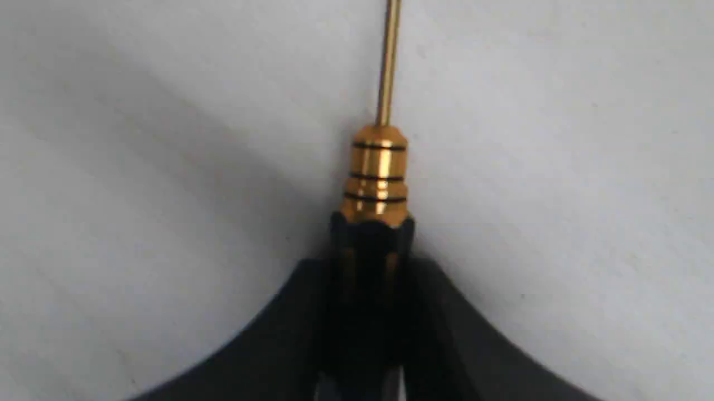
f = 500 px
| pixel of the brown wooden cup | brown wooden cup not visible |
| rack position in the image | no rack in view |
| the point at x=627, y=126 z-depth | 11.8 cm |
